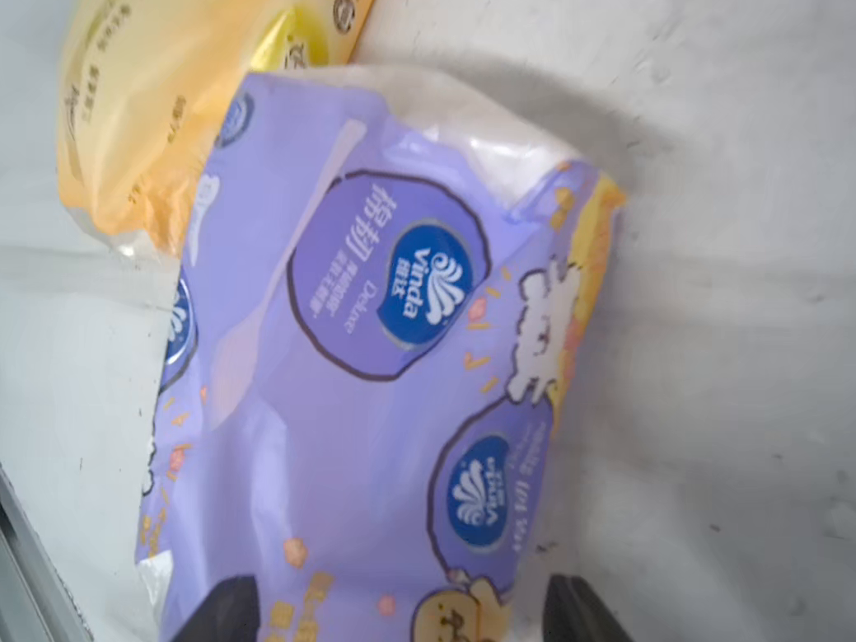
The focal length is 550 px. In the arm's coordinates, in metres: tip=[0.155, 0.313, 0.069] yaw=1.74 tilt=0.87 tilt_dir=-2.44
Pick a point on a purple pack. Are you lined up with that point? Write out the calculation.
Purple pack: at (382, 348)
Where the gripper would land if lowered straight down: (437, 596)
Offset right in the image ~ -0.009 m
Offset up in the image ~ 0.043 m
Image right, in the arm's axes = (cos(yaw), sin(yaw)) = (cos(1.74), sin(1.74)) = (-0.168, 0.986)
Image up, in the arm's axes = (-sin(yaw), cos(yaw)) = (-0.986, -0.168)
Move = offset right * image right + offset up * image up = -0.009 * (-0.168, 0.986) + 0.043 * (-0.986, -0.168) = (-0.041, -0.016) m
Goal = tip + move = (0.155, 0.313) + (-0.041, -0.016) = (0.114, 0.297) m
Distance to move = sqrt((-0.041)**2 + (-0.016)**2) = 0.044 m
Lined up (within 0.02 m)? 0.044 >= 0.02, so no
